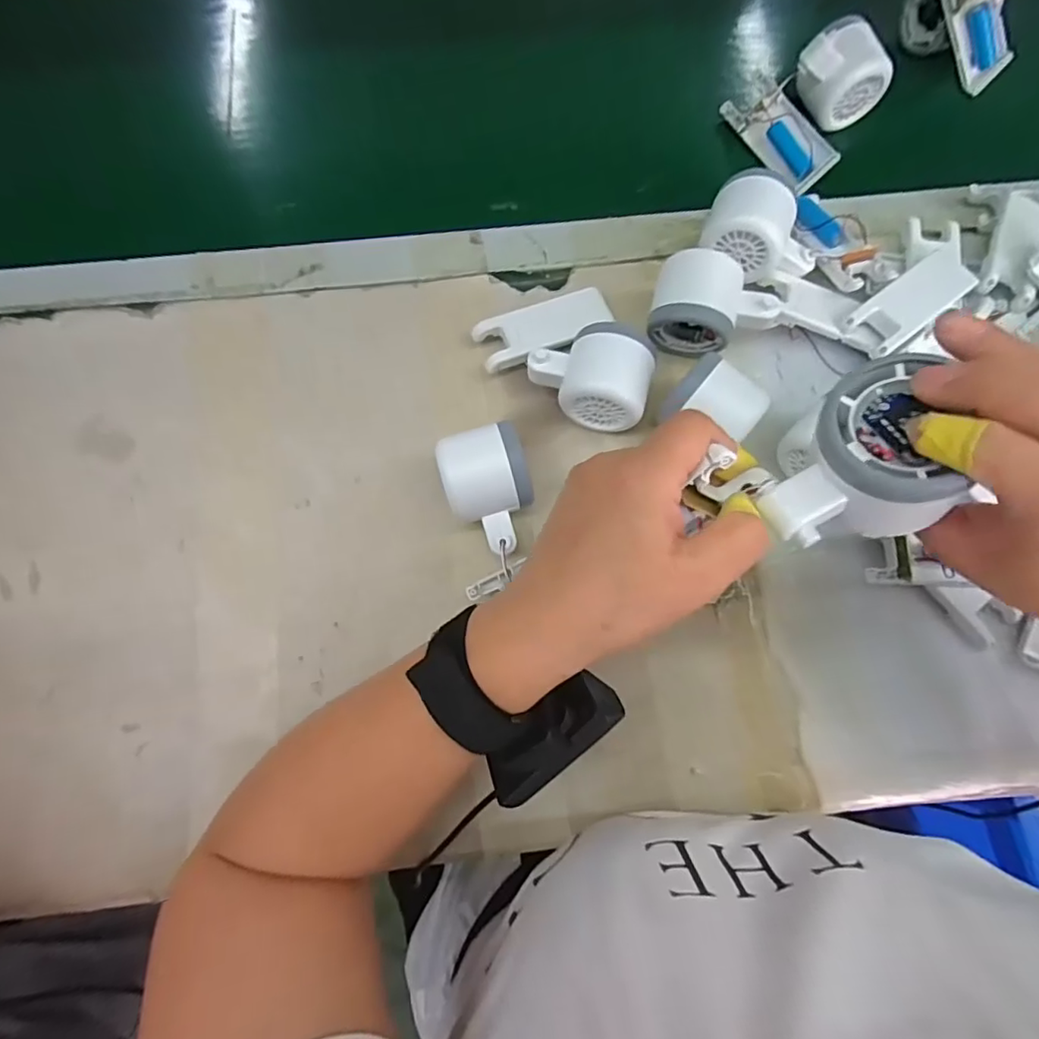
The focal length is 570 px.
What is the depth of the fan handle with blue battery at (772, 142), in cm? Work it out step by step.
Endpoints: (719, 108), (840, 159)
Real size ≈ 10.7 cm
Apparent size = sqrt((840 - 719)^2 + (159 - 108)^2) = 131 px
Distance from the camera = focal length * real size / apparent size = 570 * 10.7 / 131 = 46.6 cm
